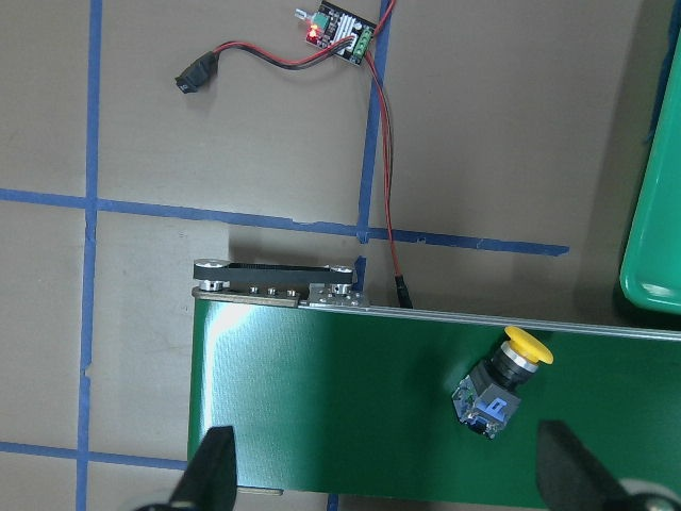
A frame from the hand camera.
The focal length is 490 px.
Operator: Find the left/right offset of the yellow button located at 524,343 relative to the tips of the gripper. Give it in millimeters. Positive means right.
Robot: 114
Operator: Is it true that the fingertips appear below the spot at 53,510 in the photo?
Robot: no
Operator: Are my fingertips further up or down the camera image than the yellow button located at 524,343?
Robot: down
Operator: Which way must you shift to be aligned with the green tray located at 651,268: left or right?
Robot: right
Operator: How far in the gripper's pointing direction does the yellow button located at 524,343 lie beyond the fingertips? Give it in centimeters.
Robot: 18.8
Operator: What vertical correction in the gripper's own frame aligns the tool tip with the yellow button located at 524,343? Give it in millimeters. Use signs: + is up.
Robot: -24
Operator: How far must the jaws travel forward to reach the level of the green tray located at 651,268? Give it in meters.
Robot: 0.281
